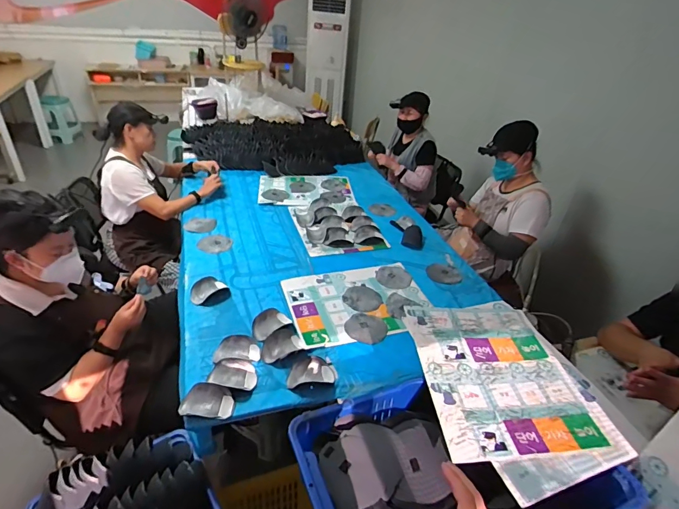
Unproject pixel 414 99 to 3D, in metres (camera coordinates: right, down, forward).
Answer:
(0.462, -0.963, 2.484)

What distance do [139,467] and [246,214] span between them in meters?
1.26

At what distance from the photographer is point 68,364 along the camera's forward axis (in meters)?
1.22

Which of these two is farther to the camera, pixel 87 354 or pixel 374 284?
pixel 374 284

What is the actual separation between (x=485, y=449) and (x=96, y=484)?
99.2 cm

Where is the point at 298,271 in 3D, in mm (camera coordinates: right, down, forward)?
(-172, 70, 1687)

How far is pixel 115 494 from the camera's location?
3.405 feet

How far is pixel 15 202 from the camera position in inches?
44.29

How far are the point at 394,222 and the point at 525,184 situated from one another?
2.173 feet

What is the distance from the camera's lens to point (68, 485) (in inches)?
40.33

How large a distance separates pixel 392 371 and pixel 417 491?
431 millimetres

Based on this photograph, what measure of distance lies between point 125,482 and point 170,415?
0.990 ft

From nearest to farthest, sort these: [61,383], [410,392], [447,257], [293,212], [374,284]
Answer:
[410,392] < [61,383] < [374,284] < [447,257] < [293,212]

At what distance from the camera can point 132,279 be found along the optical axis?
140.4 centimetres

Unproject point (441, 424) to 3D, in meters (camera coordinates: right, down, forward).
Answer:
(0.243, 0.406, 0.959)

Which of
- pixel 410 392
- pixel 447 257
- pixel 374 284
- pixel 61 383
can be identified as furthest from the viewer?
pixel 447 257

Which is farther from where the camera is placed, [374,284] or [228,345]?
[374,284]

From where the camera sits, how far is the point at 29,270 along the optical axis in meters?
1.15

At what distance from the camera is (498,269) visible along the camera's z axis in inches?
89.80

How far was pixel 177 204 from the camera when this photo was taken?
2.01m

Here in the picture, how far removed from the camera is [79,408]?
4.120 feet

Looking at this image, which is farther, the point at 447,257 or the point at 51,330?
the point at 447,257

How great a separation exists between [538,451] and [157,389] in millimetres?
1163
